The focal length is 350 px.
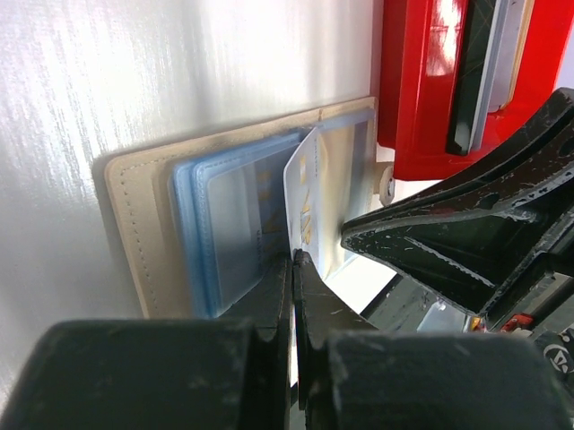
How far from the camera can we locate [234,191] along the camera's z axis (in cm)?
12.1

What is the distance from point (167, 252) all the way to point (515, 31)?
0.255m

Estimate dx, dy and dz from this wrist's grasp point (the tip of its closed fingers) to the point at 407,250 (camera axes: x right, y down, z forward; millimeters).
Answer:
(60, -1, 34)

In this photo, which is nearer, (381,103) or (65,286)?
(65,286)

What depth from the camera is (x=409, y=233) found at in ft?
0.578

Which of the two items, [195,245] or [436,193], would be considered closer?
[195,245]

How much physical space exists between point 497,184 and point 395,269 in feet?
0.223

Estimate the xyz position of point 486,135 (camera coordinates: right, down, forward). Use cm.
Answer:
(12.1, -5.0, 21.6)

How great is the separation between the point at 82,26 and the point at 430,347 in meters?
0.095

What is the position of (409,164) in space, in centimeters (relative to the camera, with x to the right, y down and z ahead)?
(6.4, -2.8, 19.1)

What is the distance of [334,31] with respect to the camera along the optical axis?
0.156 m

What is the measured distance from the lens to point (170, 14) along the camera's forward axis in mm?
95

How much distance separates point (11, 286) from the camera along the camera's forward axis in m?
0.081

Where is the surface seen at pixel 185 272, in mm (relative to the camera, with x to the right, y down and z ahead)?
(-36, 20, 120)

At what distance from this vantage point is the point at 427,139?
0.187 metres

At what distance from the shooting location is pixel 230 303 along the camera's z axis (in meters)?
0.131

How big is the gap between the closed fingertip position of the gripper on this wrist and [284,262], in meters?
0.023

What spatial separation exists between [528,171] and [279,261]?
0.104 metres

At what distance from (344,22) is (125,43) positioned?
10.8cm

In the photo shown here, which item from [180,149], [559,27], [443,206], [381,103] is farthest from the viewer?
[559,27]

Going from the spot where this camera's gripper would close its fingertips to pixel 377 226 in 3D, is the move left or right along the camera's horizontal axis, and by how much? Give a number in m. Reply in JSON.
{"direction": "right", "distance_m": 0.043}

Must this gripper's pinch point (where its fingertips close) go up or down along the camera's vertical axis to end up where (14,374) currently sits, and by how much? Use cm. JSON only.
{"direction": "down", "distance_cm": 2.1}

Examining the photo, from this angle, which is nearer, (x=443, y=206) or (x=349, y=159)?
(x=443, y=206)

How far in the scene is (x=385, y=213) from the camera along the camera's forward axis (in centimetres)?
18.4

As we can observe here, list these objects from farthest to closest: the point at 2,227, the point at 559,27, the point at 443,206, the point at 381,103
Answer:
the point at 559,27, the point at 381,103, the point at 443,206, the point at 2,227

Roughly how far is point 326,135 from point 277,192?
0.043m

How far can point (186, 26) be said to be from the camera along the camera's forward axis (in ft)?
0.326
